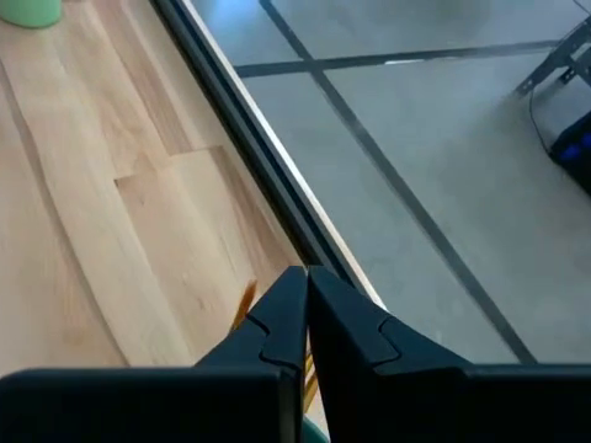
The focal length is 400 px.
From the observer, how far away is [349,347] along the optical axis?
0.222ft

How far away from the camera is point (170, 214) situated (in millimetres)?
265

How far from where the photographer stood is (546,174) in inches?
84.36

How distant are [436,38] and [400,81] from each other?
64.8 cm

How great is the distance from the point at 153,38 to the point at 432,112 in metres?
1.937

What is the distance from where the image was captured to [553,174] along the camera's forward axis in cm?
216.7

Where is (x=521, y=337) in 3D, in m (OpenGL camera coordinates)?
(0.826, -0.426, -1.500)

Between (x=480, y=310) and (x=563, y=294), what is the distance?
48.6 centimetres

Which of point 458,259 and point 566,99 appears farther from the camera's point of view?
point 566,99

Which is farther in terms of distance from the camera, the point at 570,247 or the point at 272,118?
the point at 570,247

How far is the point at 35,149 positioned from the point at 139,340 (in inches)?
5.67

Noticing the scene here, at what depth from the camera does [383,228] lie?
1525 mm

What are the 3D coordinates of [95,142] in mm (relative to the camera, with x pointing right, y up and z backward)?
(-139, 55, -270)

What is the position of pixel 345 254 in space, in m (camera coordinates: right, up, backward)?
(0.035, -0.023, -0.283)

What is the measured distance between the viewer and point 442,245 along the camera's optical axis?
1597 mm

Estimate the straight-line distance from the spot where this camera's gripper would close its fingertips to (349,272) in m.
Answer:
0.169

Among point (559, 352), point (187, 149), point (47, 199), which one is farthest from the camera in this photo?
point (559, 352)

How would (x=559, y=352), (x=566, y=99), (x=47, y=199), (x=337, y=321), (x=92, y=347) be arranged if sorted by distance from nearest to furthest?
1. (x=337, y=321)
2. (x=92, y=347)
3. (x=47, y=199)
4. (x=559, y=352)
5. (x=566, y=99)

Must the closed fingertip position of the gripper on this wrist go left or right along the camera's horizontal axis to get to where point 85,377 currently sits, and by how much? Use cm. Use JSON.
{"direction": "left", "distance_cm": 2.4}

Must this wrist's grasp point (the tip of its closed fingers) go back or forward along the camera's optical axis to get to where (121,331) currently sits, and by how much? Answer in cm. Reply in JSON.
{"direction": "forward", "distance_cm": 10.8}

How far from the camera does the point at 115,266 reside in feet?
0.768

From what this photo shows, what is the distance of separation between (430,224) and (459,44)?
5.055 feet

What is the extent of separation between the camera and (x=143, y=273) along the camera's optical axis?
238mm

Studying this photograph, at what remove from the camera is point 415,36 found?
2.400 meters

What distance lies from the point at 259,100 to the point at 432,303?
102.3 centimetres

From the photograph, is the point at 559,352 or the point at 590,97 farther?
the point at 590,97

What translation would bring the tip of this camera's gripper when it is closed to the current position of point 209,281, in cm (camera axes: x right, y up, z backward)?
(-6.0, -2.0, -14.2)
